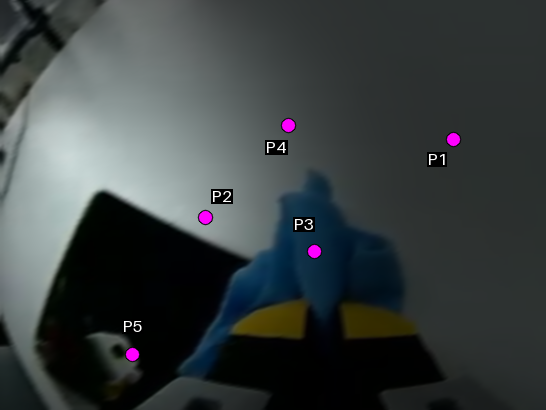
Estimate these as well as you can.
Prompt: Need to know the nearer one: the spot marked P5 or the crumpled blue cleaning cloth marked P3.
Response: The crumpled blue cleaning cloth marked P3.

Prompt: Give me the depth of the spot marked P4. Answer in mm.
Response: 194 millimetres.

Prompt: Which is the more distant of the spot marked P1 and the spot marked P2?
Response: The spot marked P2.

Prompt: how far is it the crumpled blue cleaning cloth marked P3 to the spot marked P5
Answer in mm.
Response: 131 millimetres.

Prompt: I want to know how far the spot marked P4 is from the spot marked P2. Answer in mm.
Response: 75 millimetres.

